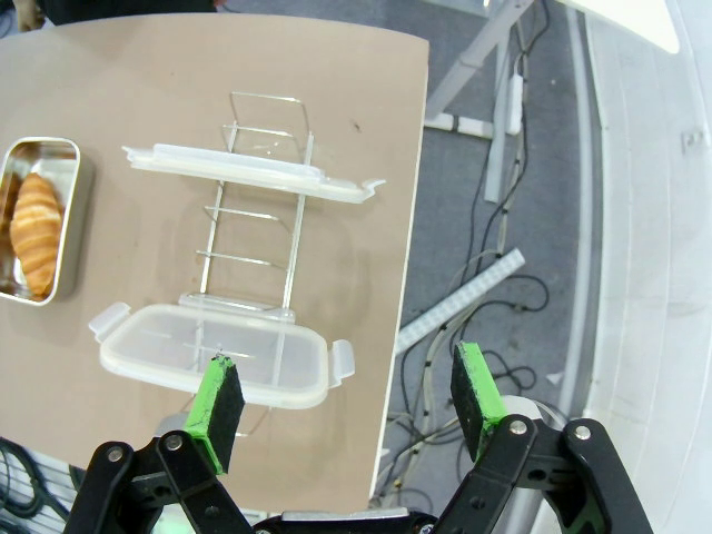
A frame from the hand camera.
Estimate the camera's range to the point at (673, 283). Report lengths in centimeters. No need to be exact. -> 97 cm
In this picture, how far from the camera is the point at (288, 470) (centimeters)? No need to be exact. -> 40 cm
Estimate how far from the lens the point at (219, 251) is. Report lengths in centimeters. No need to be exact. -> 42 cm
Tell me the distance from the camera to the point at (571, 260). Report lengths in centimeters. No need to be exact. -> 139 cm
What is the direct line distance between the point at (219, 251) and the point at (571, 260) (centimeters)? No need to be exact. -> 136 cm
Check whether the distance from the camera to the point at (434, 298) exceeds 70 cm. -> yep
